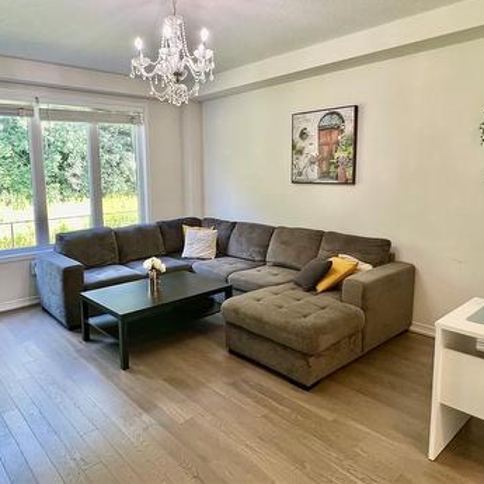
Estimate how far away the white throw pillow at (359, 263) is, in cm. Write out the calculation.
Opposite edges: (337, 254), (371, 269)
Physical size ≈ 31.6 cm
Size in the image = √((371 - 337)² + (269 - 254)²) = 37 px
Focal length ≈ 380 px
Depth = focal length × physical size / size in the image = 380 × 31.6 / 37 = 324.5 cm
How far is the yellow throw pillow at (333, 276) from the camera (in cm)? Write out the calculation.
Opposite edges: (315, 290), (357, 260)
Physical size ≈ 42.4 cm
Size in the image = √((357 - 315)² + (290 - 260)²) = 52 px
Depth = focal length × physical size / size in the image = 380 × 42.4 / 52 = 309.8 cm
